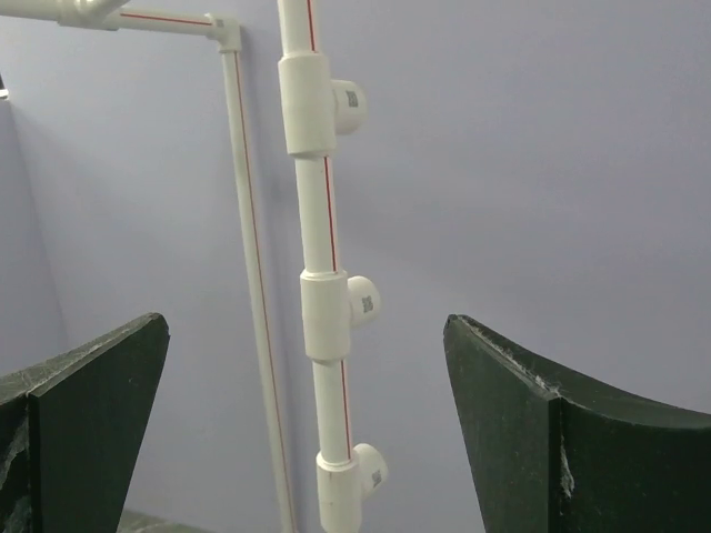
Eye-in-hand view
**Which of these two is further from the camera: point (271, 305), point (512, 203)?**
point (271, 305)

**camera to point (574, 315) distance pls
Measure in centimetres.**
around 63.9 centimeters

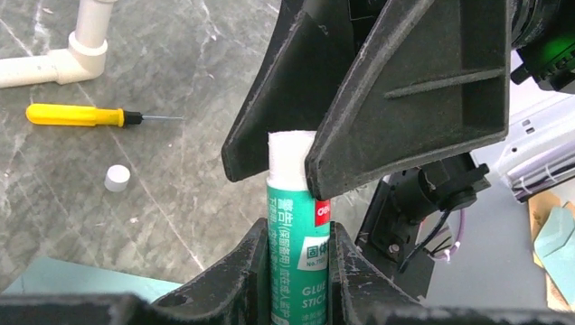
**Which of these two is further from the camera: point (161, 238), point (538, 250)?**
point (538, 250)

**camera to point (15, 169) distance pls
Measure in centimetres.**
around 36.5 centimeters

